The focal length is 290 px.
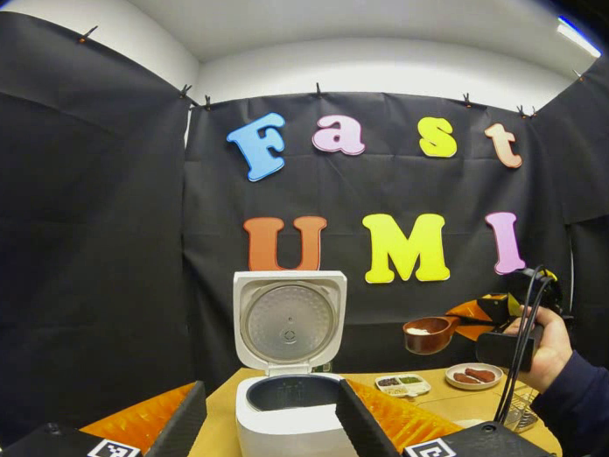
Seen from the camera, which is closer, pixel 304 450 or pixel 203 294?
pixel 304 450

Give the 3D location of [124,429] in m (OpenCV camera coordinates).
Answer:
(-0.070, 0.086, 0.063)

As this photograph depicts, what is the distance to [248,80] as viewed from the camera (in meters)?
1.738

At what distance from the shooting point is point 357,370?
3.094 ft

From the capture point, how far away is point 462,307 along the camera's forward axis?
0.360 m

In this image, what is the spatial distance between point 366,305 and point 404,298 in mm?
159

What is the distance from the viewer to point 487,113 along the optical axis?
116.2 centimetres

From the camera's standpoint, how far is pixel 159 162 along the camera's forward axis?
39.35 inches

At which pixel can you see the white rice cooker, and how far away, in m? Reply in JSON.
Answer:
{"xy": [296, 443], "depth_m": 0.250}

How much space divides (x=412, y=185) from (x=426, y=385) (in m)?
0.886

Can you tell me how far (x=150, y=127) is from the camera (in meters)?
0.954

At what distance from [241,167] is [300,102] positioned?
18.71 inches

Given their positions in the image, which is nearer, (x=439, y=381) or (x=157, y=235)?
(x=439, y=381)

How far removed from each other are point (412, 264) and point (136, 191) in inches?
43.52

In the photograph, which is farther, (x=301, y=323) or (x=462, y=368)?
(x=462, y=368)

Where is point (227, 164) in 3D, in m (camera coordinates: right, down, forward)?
(-0.339, -0.335, 1.190)

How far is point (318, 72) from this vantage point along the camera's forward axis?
1.684m

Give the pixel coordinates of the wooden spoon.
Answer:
(430, 334)

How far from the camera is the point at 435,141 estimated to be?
115.8 centimetres
